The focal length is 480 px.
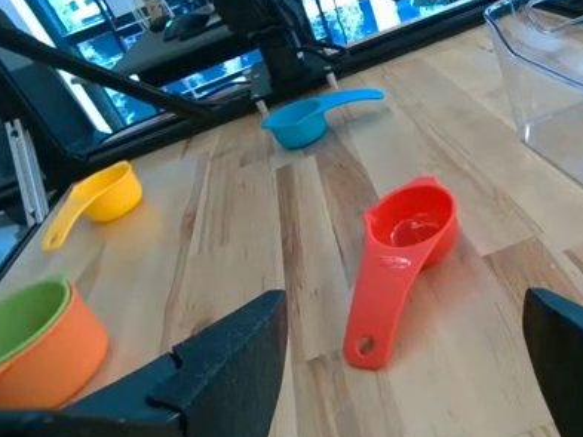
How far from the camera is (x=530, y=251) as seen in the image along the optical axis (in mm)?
279

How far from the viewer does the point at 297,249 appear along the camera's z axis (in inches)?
15.12

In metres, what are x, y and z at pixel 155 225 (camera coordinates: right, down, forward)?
(-0.139, 0.008, 0.526)

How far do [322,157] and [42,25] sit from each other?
3.231 meters

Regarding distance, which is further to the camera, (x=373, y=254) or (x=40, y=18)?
(x=40, y=18)

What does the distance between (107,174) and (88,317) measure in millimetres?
280

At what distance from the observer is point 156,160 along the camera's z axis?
70.5 cm

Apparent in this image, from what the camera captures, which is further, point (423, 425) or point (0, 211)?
point (0, 211)

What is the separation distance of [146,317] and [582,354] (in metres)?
0.358

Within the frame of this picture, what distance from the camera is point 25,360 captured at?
1.032 ft

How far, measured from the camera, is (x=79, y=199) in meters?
0.564

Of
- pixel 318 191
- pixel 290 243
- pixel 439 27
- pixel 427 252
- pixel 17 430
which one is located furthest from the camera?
pixel 439 27

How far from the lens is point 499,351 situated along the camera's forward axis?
0.763 feet

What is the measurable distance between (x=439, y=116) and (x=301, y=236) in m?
0.204

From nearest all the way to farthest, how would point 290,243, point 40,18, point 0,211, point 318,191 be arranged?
point 290,243 → point 318,191 → point 0,211 → point 40,18

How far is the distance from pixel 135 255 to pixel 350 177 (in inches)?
8.66

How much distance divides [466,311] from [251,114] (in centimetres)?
52.1

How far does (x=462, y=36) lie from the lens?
0.659m

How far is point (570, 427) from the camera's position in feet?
0.260

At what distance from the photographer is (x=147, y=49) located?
1.197 meters

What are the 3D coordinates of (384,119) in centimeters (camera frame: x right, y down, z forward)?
(10.4, -11.0, 52.4)

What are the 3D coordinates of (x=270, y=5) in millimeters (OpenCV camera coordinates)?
(-25, -282, 650)

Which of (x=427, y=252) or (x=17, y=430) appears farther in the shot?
(x=427, y=252)
